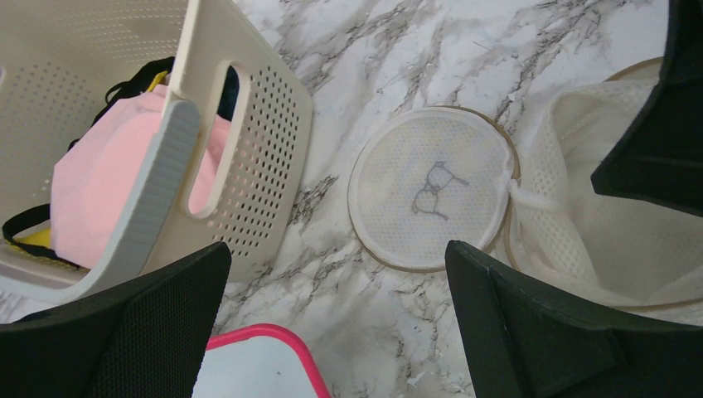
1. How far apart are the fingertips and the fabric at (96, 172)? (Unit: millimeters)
281 mm in a straight line.
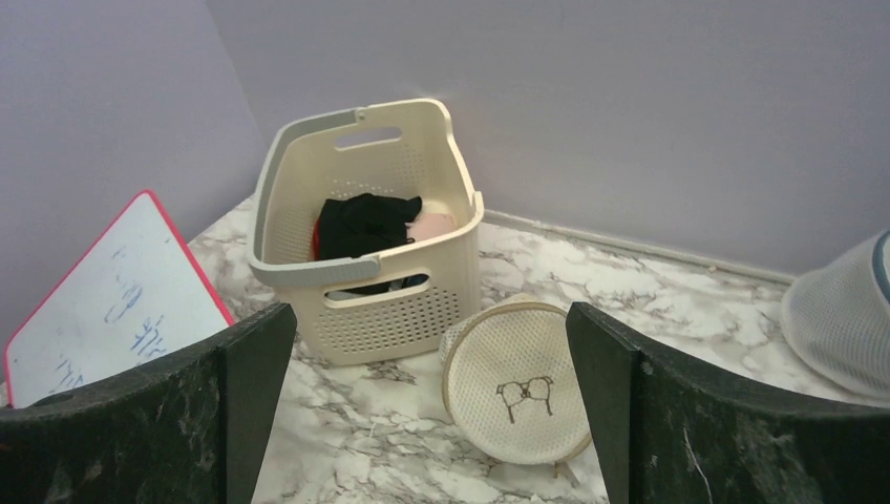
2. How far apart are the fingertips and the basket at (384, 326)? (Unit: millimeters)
399 mm in a straight line.
